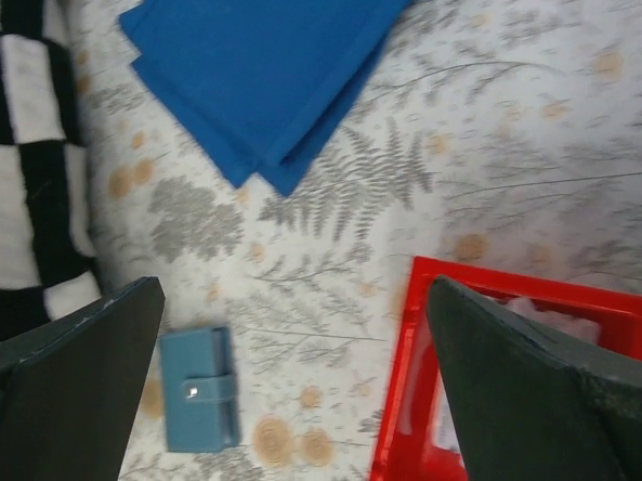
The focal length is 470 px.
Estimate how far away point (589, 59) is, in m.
0.304
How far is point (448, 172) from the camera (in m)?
0.343
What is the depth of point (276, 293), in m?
0.408
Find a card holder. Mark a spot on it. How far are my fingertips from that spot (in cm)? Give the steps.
Where the fingertips would meet: pixel (292, 284), depth ≈ 14.9 cm
Card holder: pixel (196, 350), depth ≈ 41.2 cm
Forward = object depth - fingertip depth = 41.2 - 14.9 = 26.3 cm
Right of the fingertips ≈ -8.6 cm
Down from the fingertips ≈ 9.1 cm
Distance = √(forward² + right² + down²) = √(26.3² + (-8.6)² + 9.1²) = 29.1 cm
